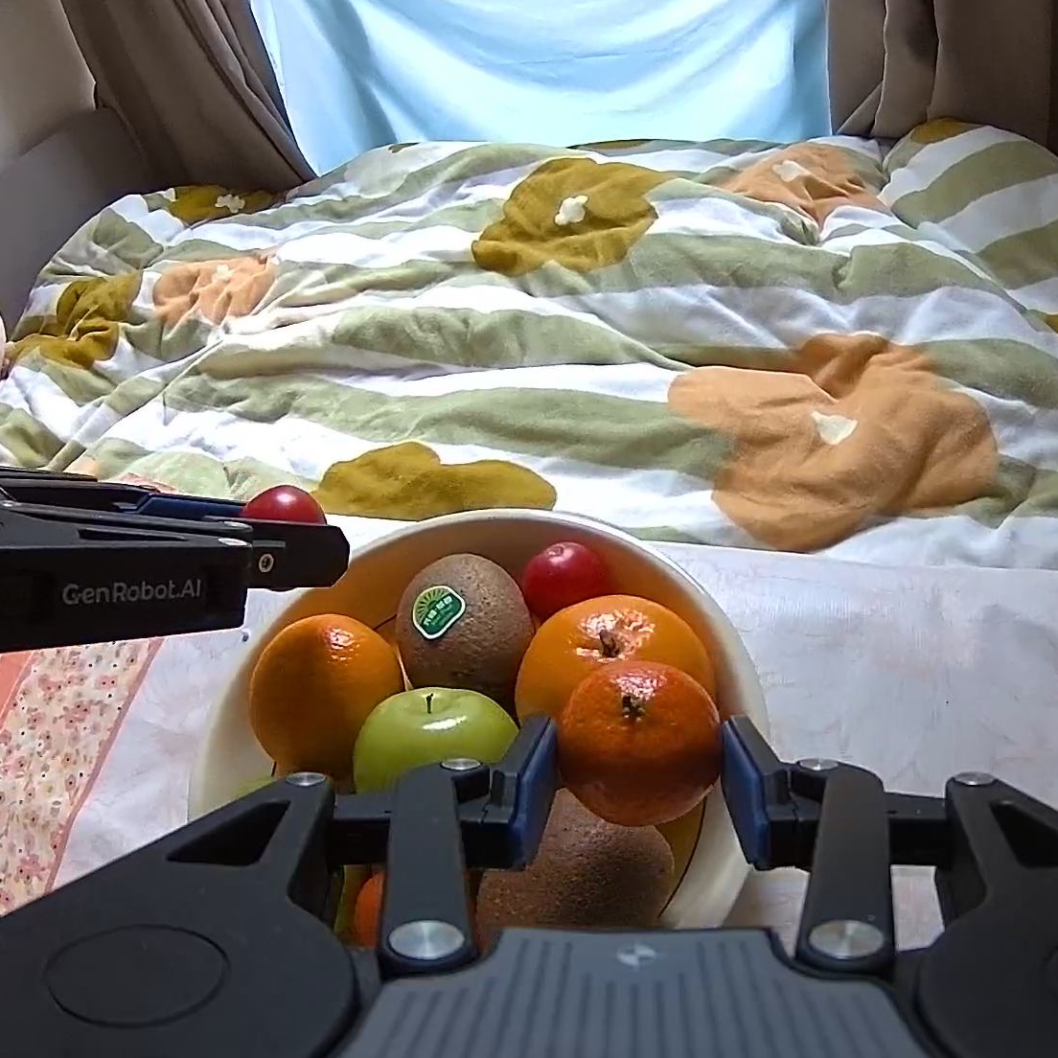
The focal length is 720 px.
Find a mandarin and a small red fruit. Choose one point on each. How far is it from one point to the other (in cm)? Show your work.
Mandarin: at (641, 742), depth ≈ 12.8 cm
Small red fruit: at (564, 569), depth ≈ 24.8 cm
Offset across the image ≈ 4.0 cm
Depth offset = 24.8 - 12.8 = 12.0 cm
Distance = √(offset across the image² + depth offset²) = √(4.0² + 12.0²) = 12.6 cm
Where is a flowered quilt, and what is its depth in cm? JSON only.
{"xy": [623, 357], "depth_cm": 68.1}
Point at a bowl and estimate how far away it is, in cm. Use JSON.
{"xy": [724, 636], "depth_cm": 22.5}
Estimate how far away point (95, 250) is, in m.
0.960
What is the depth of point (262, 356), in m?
0.777
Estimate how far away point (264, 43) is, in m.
1.050
